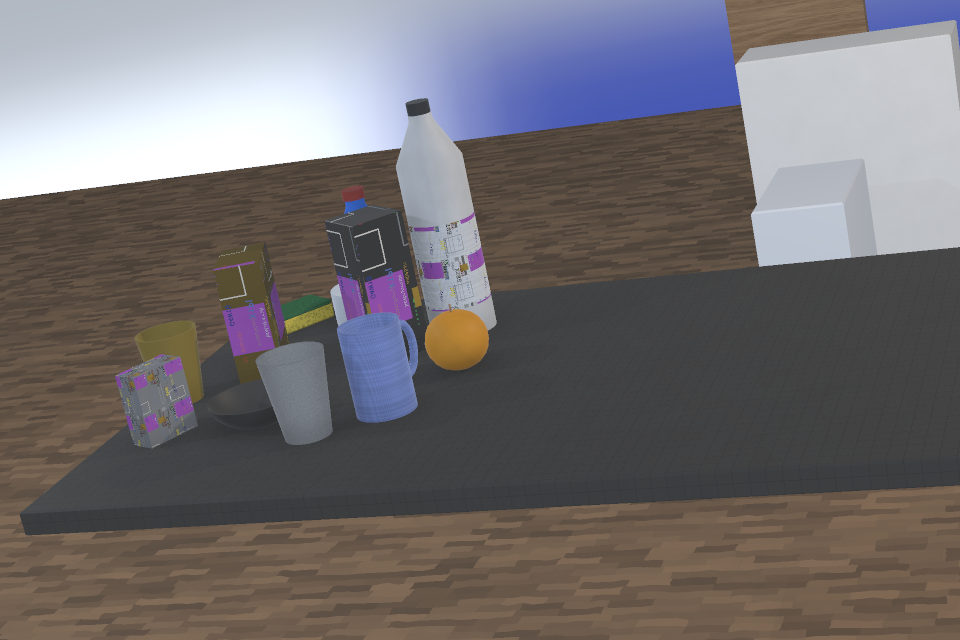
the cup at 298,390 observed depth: 2.1 m
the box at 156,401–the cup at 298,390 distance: 0.2 m
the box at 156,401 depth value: 2.3 m
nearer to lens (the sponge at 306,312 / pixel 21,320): the sponge at 306,312
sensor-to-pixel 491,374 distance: 2.3 m
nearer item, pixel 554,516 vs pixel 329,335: pixel 329,335
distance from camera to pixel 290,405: 2.2 m
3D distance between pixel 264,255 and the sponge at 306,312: 0.2 m
